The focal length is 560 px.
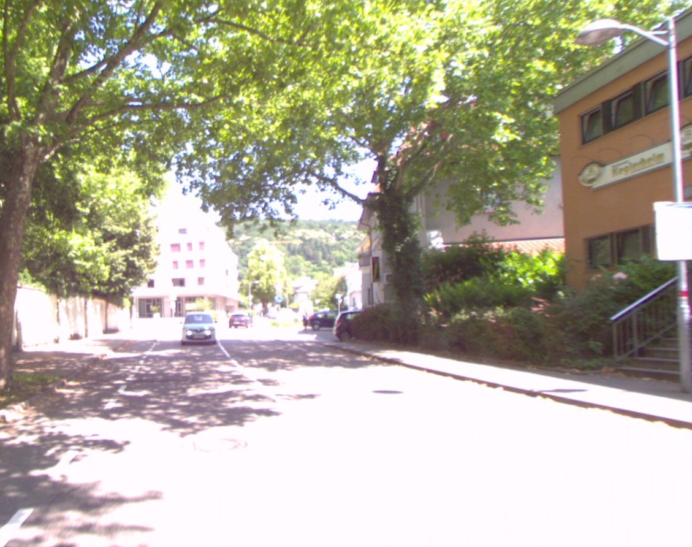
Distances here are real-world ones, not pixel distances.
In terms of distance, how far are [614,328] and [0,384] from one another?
39.8 feet

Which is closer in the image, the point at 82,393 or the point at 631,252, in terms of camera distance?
the point at 82,393

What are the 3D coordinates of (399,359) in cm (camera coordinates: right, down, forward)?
(140, 278, 1907)

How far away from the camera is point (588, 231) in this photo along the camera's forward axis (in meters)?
17.8

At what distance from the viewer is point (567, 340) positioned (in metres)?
13.3

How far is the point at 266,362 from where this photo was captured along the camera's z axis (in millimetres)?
18752

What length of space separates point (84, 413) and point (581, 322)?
10387 mm

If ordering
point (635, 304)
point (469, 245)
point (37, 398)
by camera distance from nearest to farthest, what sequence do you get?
point (37, 398) → point (635, 304) → point (469, 245)

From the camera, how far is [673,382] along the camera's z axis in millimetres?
11883

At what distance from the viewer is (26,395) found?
936 centimetres

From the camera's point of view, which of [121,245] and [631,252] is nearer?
[631,252]

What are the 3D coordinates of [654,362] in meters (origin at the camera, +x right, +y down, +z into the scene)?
(5.43, 1.74, 12.65)

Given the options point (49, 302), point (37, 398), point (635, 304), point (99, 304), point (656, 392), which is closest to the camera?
point (37, 398)

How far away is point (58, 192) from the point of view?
1402 centimetres

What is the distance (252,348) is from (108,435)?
60.6 ft

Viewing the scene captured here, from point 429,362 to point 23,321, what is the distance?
14.8 metres

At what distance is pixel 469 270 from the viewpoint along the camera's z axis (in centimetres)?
2518

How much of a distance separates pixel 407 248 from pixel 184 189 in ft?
32.4

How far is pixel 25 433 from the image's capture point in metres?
6.97

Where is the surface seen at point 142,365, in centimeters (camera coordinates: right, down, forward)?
(-633, 283, 1622)

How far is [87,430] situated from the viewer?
7.37m

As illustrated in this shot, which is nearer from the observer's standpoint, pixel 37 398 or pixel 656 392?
pixel 37 398

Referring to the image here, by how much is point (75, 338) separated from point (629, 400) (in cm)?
2411
